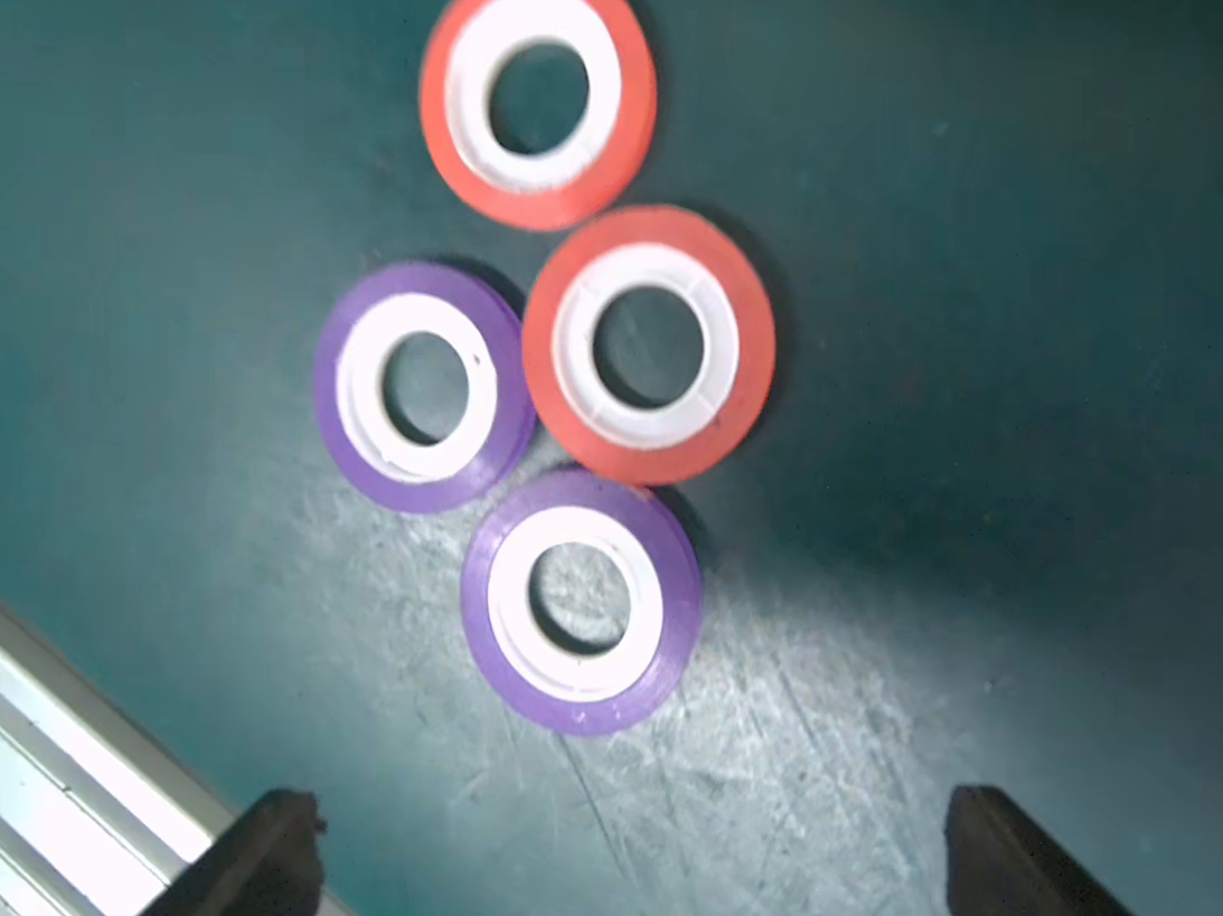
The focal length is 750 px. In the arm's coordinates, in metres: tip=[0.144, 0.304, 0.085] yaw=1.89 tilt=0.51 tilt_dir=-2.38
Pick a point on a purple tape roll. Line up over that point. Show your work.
Purple tape roll: pixel (572, 693)
Where the gripper would land: (687, 669)
Offset right in the image ≈ -0.026 m
Offset up in the image ≈ -0.007 m
Image right, in the arm's axes = (cos(yaw), sin(yaw)) = (cos(1.89), sin(1.89)) = (-0.314, 0.949)
Image up, in the arm's axes = (-sin(yaw), cos(yaw)) = (-0.949, -0.314)
Move = offset right × image right + offset up × image up = -0.026 × (-0.314, 0.949) + (-0.007) × (-0.949, -0.314) = (0.015, -0.022) m
New position = tip + move = (0.144, 0.304) + (0.015, -0.022) = (0.159, 0.282) m
Length of the move = √(0.015² + (-0.022)²) = 0.027 m
Lined up before moving (within 0.02 m)? 0.027 ≥ 0.02, so no
